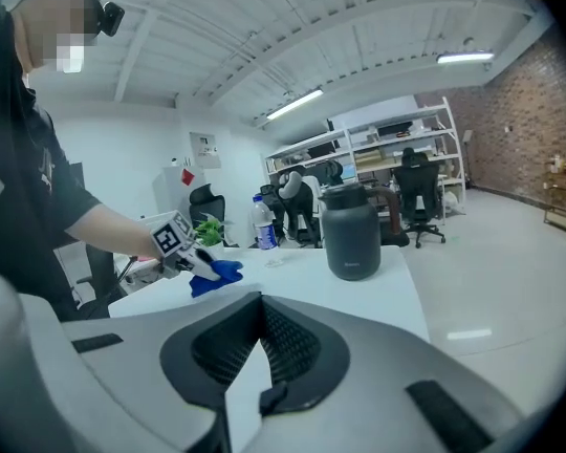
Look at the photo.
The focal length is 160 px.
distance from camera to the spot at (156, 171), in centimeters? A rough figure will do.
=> 165
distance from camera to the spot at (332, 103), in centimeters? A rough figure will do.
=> 301
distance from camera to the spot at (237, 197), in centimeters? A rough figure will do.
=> 274
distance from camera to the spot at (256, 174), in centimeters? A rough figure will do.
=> 330
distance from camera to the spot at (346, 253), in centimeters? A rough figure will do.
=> 34
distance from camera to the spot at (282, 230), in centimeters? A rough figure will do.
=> 303
